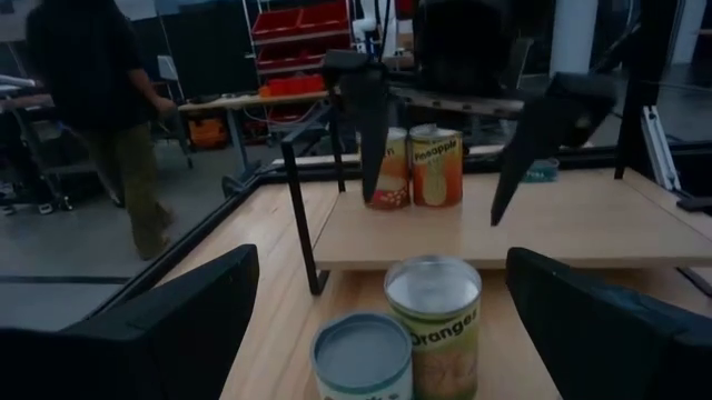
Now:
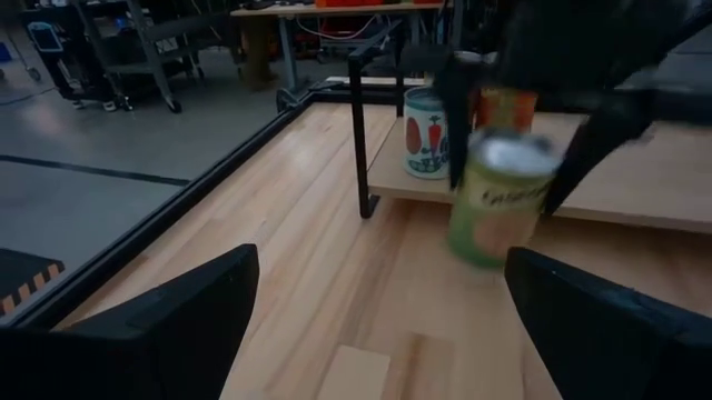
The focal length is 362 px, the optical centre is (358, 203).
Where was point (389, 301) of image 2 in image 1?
hidden
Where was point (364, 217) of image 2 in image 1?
[314, 294]
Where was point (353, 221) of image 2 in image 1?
[303, 300]
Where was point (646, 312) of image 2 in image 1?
on the gripper
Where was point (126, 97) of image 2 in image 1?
[65, 197]
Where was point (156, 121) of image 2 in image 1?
[99, 219]
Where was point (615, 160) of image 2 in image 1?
[538, 211]
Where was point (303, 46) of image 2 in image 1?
[252, 133]
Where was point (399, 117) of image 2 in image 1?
[342, 192]
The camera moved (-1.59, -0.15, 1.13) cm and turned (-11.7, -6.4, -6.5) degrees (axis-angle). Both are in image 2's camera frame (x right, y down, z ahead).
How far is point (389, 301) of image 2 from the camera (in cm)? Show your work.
Same point in image 1: hidden, so can't triangulate
Estimated depth ≈ 31.6 cm
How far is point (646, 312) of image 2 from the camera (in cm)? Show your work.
Same point in image 1: it moves with the camera, so can't triangulate
Estimated depth ≈ 6.7 cm
